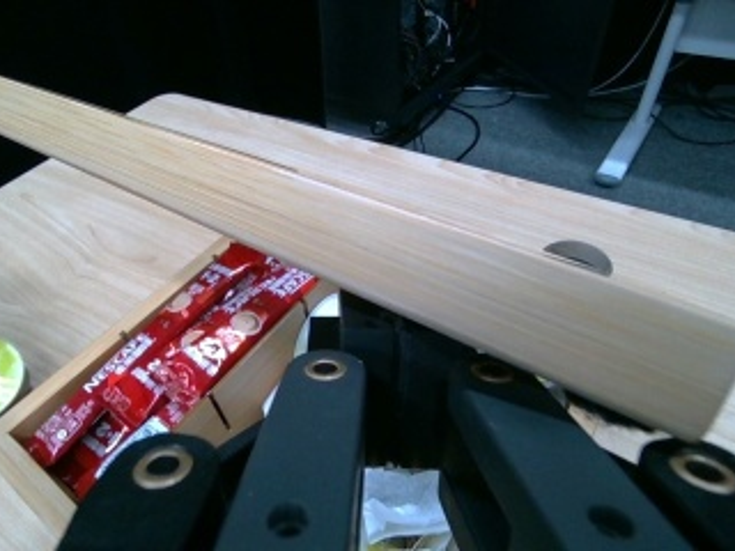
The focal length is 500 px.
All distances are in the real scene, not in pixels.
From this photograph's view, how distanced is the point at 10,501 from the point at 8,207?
13.04 inches

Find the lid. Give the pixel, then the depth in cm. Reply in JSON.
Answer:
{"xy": [336, 242], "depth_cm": 8.2}

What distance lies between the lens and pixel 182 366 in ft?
0.767

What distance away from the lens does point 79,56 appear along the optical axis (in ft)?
3.641

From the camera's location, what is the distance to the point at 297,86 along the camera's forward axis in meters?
1.559

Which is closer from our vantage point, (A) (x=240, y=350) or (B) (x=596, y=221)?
(A) (x=240, y=350)

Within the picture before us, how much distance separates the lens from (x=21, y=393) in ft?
0.967

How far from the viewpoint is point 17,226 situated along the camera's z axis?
46.3 cm

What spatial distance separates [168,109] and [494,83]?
5.280 ft

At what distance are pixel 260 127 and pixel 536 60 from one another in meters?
1.361

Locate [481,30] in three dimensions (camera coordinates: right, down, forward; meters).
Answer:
(0.410, -0.889, 1.830)

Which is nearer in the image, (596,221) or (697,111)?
(596,221)

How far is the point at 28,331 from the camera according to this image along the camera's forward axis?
0.366 m

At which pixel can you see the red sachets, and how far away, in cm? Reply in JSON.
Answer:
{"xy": [180, 363], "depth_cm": 23.5}

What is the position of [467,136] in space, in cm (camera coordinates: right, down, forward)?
(33.5, -47.0, 170.6)

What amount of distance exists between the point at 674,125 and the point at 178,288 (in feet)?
5.983

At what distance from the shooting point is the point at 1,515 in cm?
26.9

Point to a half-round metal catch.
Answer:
(579, 253)

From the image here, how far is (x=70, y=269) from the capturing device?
1.354 ft

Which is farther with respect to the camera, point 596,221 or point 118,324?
point 596,221
